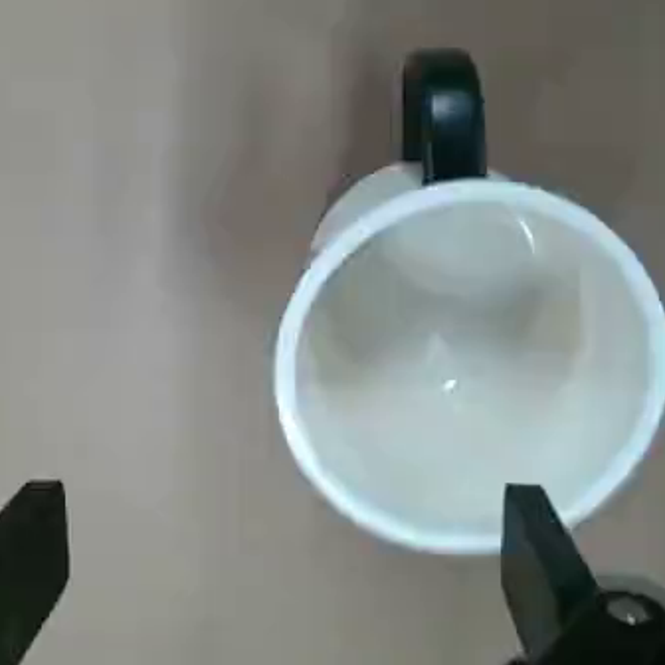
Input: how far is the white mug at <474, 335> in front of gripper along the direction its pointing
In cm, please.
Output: 10 centimetres more.
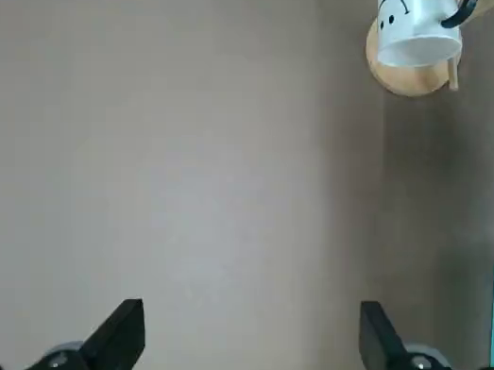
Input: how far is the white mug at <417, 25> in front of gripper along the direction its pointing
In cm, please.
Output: 25 centimetres more.
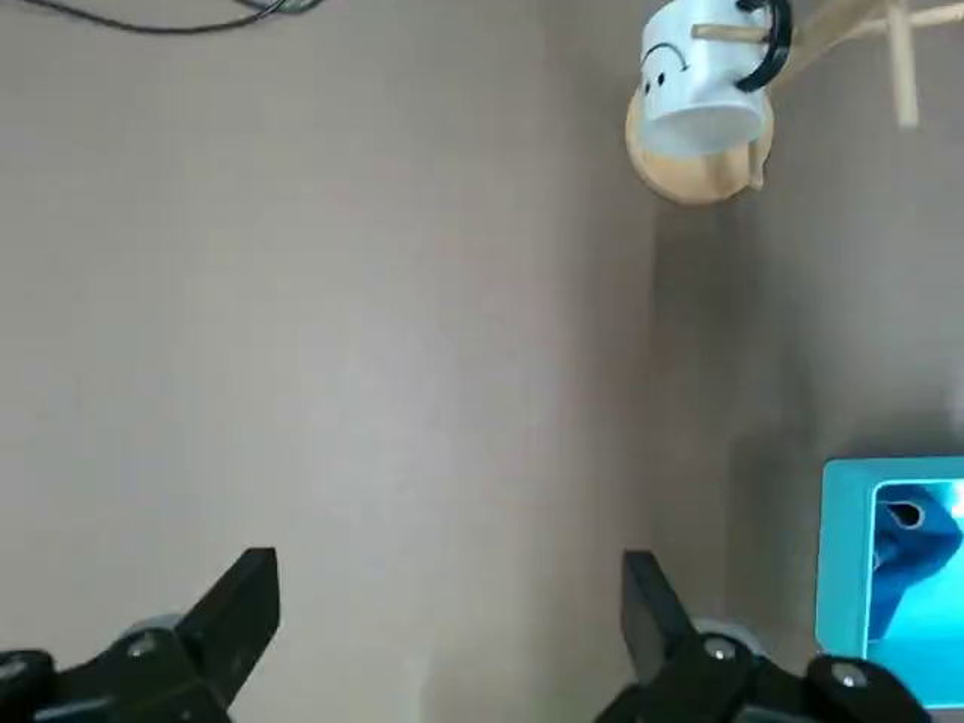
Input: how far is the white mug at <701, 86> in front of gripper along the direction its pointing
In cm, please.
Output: 27 centimetres more.
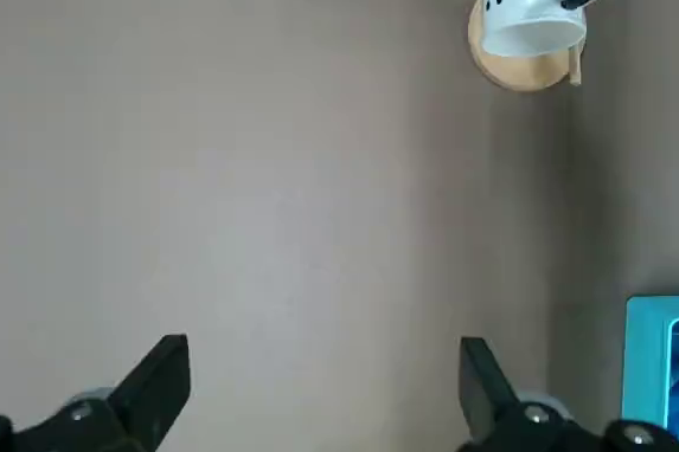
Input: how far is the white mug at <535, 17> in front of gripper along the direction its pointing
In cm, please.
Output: 26 centimetres more.
